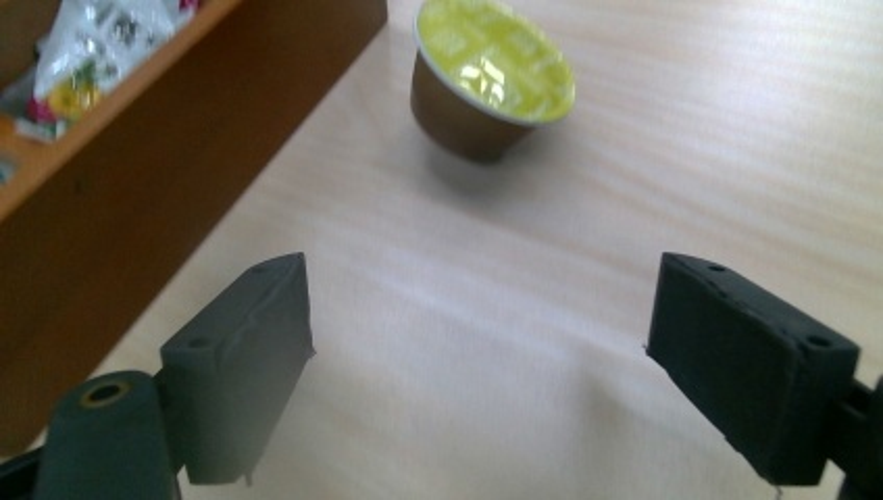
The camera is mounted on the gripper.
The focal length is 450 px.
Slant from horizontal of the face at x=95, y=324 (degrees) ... 87 degrees
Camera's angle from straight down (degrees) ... 26 degrees
